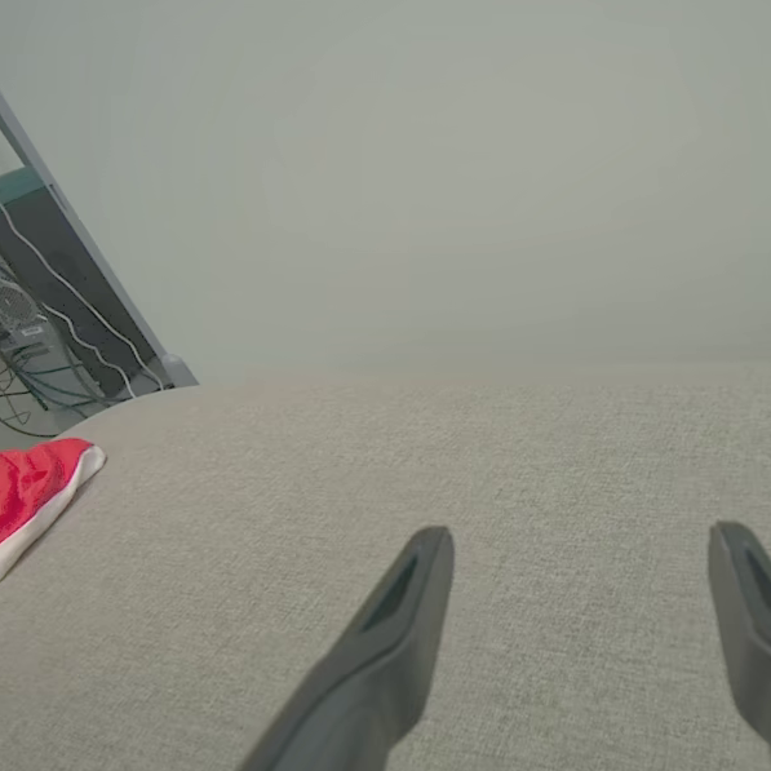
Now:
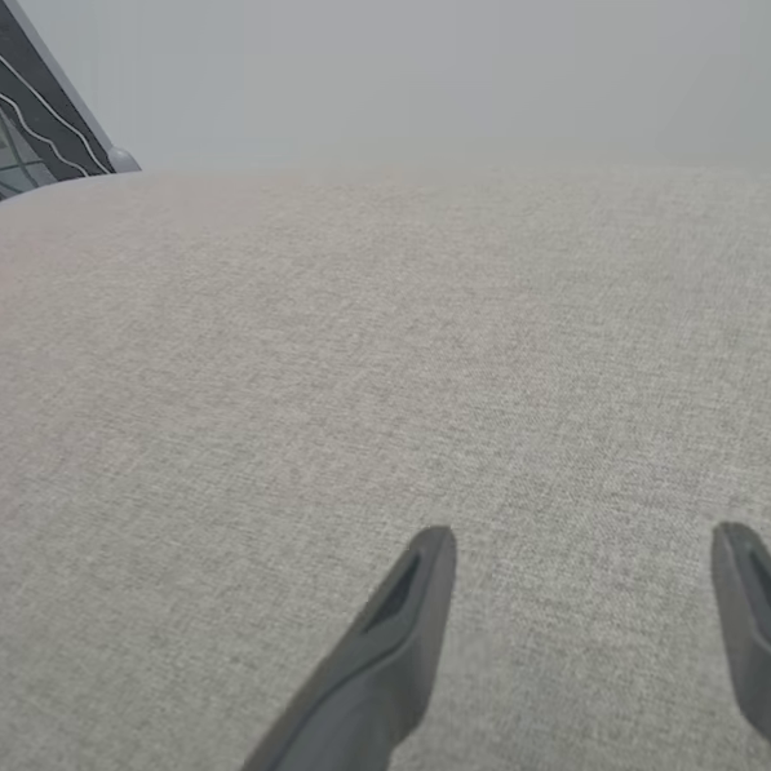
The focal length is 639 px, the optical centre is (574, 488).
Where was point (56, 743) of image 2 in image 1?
out of view
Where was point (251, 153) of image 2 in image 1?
[292, 354]
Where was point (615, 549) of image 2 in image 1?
[665, 624]
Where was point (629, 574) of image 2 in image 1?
[677, 638]
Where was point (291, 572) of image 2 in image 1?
[450, 660]
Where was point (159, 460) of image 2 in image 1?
[332, 598]
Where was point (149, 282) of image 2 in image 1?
[282, 473]
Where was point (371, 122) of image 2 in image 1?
[398, 327]
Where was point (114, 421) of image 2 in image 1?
[288, 574]
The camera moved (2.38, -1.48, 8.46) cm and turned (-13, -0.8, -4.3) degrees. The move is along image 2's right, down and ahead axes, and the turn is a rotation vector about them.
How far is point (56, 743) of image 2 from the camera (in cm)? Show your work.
Same point in image 1: out of view, so can't triangulate
Depth by eye ≈ 13.4 cm
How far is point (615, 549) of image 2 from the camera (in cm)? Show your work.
Same point in image 1: (665, 624)
Lens distortion: small
With the camera's turn undone = (665, 624) rotated by (13, 0.8, 4.3) degrees = (667, 484)
Shift in y = 484 - 549 = -65 px
Pixels from centre = 484 - 488 = -4 px
Depth = (focal length · move down - pixels from centre · move ahead) / shift = (639 · (-1.48) - (-4) · 8.46) / (-65) = (-945.72 - (-33.84)) / (-65) = -911.88 / (-65) = 14.0 cm
